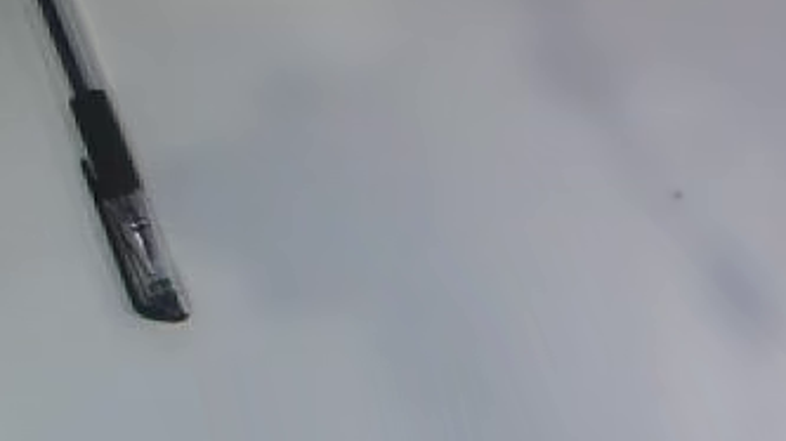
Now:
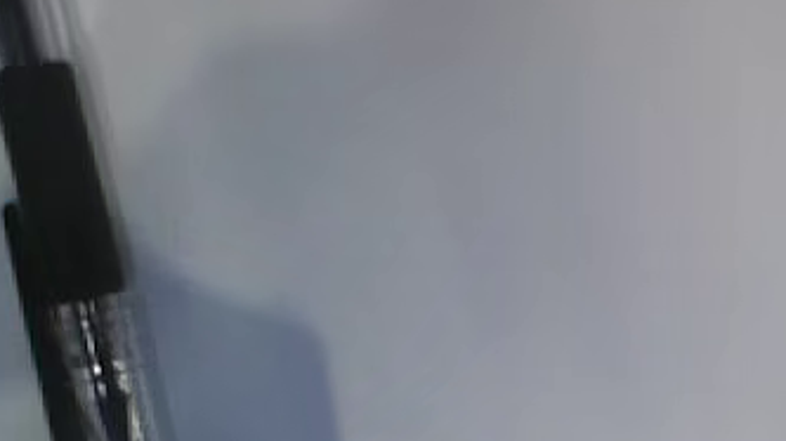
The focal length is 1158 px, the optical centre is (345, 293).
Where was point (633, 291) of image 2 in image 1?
[388, 172]
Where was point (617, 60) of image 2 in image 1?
[359, 68]
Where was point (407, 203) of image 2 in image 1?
[269, 142]
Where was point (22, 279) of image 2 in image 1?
[93, 191]
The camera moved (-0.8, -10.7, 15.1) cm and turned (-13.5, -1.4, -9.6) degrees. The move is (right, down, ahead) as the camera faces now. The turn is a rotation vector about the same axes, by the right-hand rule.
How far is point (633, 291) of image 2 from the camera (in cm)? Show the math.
Match in image 1: (388, 172)
Lens distortion: small
Corrected for the turn = (388, 172) rotated by (13.5, 1.4, 9.6) degrees = (464, -103)
Shift in y = -103 − 291 = -394 px
Pixels from centre = -103 − 293 = -396 px
Depth = (focal length × move down − pixels from centre × move ahead) ÷ shift = (1158 × (-10.7) − (-396) × 15.1) ÷ (-394) = (-12390.6 − (-5979.6)) ÷ (-394) = -6411 ÷ (-394) = 16.3 cm
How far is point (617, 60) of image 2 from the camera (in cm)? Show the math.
Match in image 1: (359, 68)
Lens distortion: small
Corrected for the turn = (359, 68) rotated by (13.5, 1.4, 9.6) degrees = (454, -225)
Shift in y = -225 − 60 = -285 px
Pixels from centre = -225 − 293 = -518 px
Depth = (focal length × move down − pixels from centre × move ahead) ÷ shift = (1158 × (-10.7) − (-518) × 15.1) ÷ (-285) = (-12390.6 − (-7821.8)) ÷ (-285) = -4568.8 ÷ (-285) = 16.0 cm
